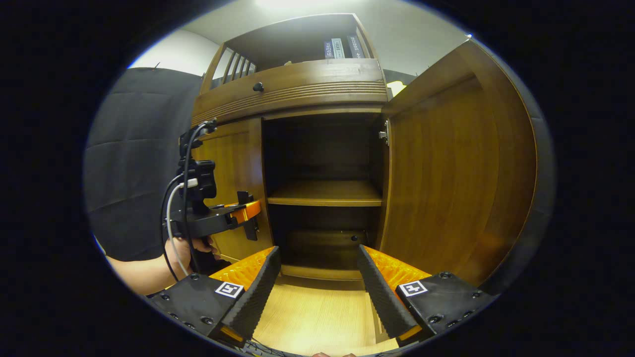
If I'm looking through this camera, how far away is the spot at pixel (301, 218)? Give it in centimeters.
72.7 centimeters

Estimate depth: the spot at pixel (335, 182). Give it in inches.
20.5 inches

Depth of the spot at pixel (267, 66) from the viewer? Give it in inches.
22.6 inches

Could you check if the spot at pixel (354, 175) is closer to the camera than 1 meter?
yes

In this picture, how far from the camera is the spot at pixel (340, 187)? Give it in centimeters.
45.4 centimeters

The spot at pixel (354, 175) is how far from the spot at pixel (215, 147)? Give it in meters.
0.509 meters

